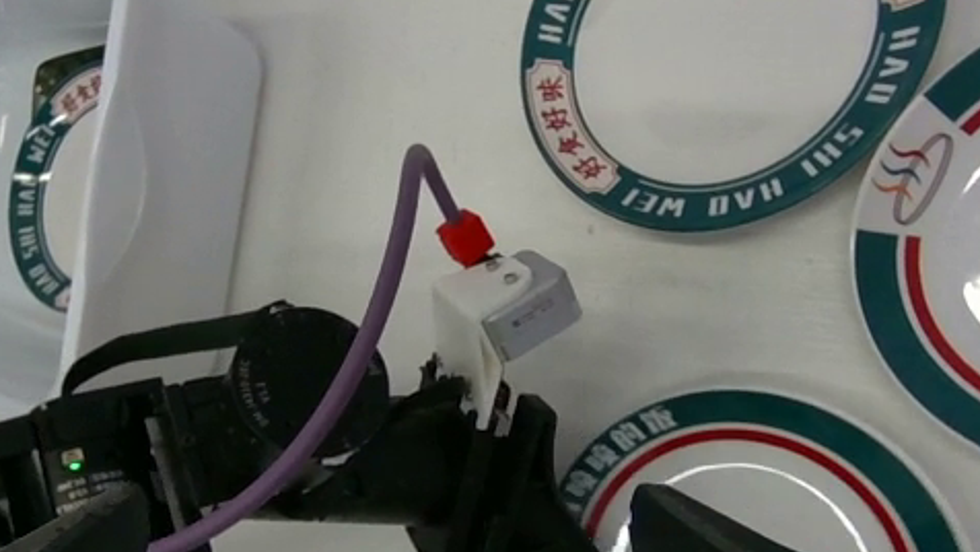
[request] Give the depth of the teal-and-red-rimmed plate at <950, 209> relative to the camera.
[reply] About 35.4 cm
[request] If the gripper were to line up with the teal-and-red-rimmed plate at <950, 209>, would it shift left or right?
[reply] Right
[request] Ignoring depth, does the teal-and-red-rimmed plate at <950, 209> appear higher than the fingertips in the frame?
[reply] Yes
